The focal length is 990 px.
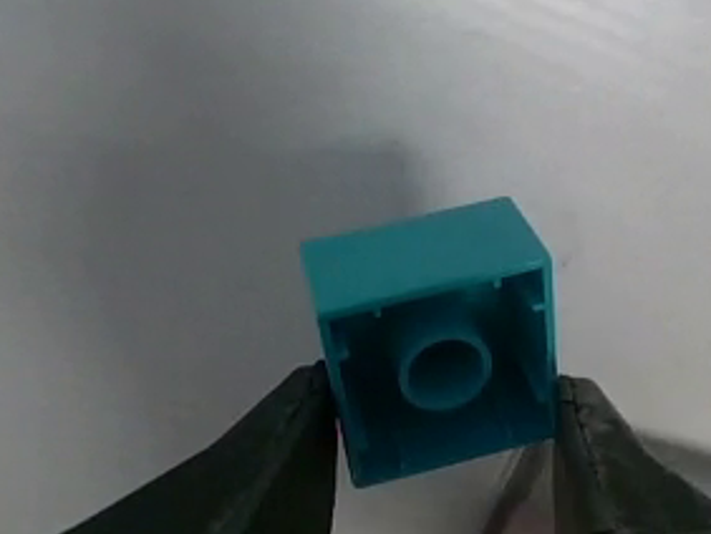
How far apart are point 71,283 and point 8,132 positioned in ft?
0.088

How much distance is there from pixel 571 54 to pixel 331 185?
0.045 m

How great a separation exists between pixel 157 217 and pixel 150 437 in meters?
0.043

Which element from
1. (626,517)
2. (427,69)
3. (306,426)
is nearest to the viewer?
(626,517)

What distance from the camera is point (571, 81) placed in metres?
0.164

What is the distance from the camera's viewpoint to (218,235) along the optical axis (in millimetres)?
170

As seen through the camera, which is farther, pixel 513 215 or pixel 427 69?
pixel 427 69

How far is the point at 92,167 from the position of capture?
0.538ft

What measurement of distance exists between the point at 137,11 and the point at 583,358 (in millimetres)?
100

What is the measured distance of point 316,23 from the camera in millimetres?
157

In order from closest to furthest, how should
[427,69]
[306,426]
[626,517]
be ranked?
1. [626,517]
2. [306,426]
3. [427,69]

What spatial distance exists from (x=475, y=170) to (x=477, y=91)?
0.044 ft

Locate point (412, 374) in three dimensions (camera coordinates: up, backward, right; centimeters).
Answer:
(-1.5, -14.0, 0.8)

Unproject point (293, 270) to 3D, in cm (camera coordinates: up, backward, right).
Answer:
(-0.1, -17.4, -1.0)

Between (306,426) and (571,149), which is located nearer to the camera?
(306,426)

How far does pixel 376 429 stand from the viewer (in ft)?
0.476

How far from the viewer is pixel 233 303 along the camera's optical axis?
0.576 feet

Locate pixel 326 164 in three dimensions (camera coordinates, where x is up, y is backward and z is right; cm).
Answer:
(1.7, -16.7, -0.4)

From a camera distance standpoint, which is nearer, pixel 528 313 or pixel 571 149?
pixel 528 313

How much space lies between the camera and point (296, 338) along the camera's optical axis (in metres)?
0.179

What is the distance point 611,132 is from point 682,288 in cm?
3.5

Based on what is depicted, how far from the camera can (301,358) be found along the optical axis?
18.1 cm

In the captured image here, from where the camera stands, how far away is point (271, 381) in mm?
183
